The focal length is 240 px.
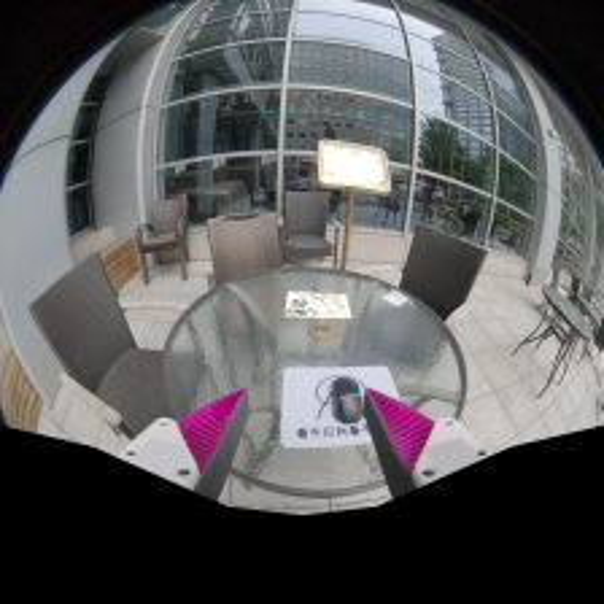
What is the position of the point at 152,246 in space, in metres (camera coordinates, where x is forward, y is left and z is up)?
(2.280, 1.740, 0.632)

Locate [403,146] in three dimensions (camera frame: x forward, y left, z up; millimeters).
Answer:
(2434, -1344, 2062)

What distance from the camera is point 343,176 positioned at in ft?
3.805

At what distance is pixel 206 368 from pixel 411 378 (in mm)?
513

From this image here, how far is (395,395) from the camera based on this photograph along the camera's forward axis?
48.5 cm

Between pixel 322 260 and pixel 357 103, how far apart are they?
221.2 cm

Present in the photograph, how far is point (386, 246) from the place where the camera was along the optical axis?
3.081 meters

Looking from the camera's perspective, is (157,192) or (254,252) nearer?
(254,252)

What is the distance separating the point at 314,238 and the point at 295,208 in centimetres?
42.2

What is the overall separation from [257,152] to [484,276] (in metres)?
4.024

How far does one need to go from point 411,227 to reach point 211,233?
281.6 cm

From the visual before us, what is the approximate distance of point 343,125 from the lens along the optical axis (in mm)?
2329

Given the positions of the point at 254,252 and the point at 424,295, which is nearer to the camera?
the point at 424,295

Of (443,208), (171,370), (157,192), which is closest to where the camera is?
(171,370)

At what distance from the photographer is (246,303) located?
789 millimetres

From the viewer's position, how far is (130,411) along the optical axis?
0.689 meters

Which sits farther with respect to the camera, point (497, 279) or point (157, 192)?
point (497, 279)

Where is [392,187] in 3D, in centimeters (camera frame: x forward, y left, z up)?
(285.8, -125.5, 159.1)

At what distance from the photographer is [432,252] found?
1285 mm

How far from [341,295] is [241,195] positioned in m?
2.618

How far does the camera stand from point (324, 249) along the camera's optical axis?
2320 millimetres

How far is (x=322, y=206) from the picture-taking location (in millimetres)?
2601

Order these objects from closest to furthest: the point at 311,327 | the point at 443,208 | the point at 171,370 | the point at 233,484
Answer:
the point at 171,370 < the point at 311,327 < the point at 233,484 < the point at 443,208
